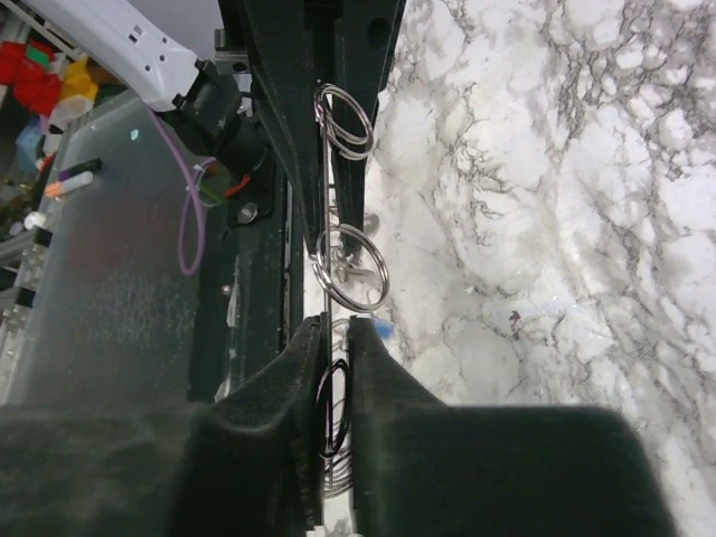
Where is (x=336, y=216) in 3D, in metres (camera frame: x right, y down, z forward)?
(-0.010, -0.022, 0.176)

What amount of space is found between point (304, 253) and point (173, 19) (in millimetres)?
493

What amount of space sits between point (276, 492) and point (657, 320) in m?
0.341

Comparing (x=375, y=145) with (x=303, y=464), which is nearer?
(x=303, y=464)

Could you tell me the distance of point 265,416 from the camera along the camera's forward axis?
6.9cm

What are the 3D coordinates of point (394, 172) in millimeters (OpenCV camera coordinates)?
(36, -108, 480)

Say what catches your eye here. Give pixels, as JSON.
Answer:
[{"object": "band", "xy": [329, 201]}]

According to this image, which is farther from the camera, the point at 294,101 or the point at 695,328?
the point at 695,328

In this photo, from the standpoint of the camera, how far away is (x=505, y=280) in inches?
14.93

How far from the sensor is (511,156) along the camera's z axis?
42.1cm

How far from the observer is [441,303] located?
0.398 m

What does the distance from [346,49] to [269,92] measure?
1.22 inches

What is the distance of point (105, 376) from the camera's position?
57.3 centimetres

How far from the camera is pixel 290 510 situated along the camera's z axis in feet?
0.240

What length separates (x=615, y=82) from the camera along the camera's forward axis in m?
0.401

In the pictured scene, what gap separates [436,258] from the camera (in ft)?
1.368

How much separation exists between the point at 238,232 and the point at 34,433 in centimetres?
54.7

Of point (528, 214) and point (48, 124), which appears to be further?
point (48, 124)
